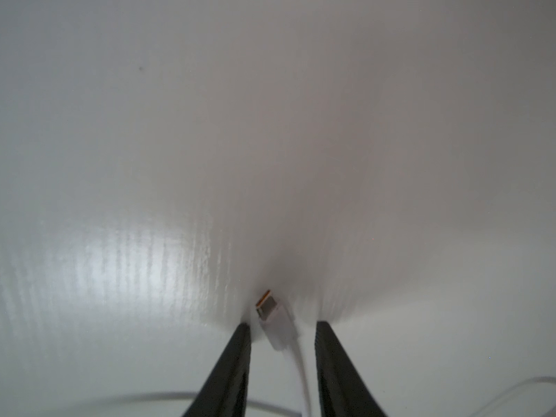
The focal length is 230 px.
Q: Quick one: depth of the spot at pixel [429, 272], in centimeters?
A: Looks like 9.8 centimeters.
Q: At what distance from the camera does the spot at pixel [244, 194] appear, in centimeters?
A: Roughly 7.7 centimeters.
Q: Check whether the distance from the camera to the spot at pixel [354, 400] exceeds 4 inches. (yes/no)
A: No
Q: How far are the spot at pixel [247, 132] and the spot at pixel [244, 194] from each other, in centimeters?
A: Just about 1.8 centimeters.
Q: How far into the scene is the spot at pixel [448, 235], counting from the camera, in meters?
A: The camera is 0.093 meters from the spot at pixel [448, 235].
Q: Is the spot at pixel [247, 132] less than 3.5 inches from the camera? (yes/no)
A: Yes
